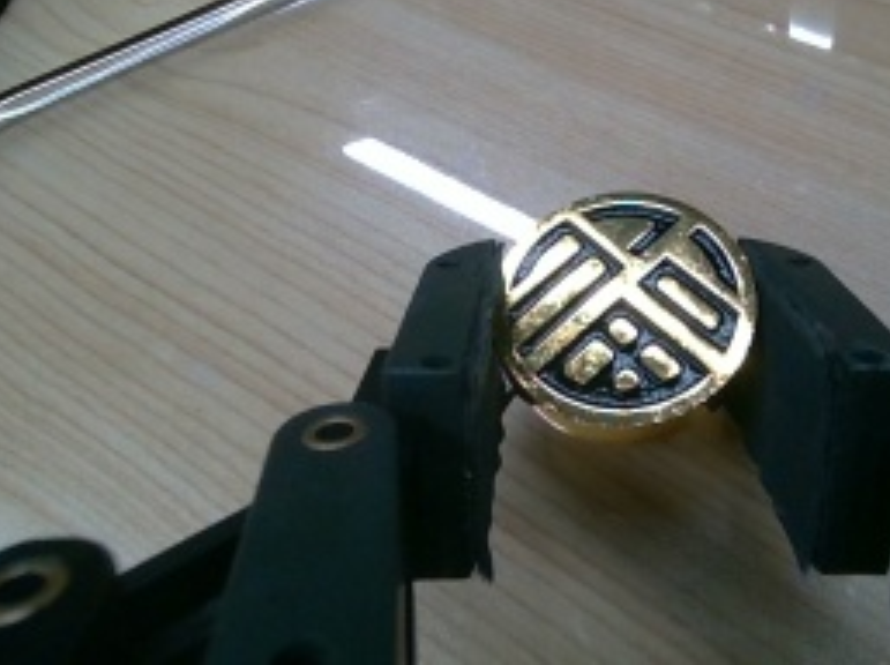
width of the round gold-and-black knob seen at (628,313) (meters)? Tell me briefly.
Best guess: 0.030m.

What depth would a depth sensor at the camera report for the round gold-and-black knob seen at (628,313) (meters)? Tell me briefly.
Roughly 0.091m.

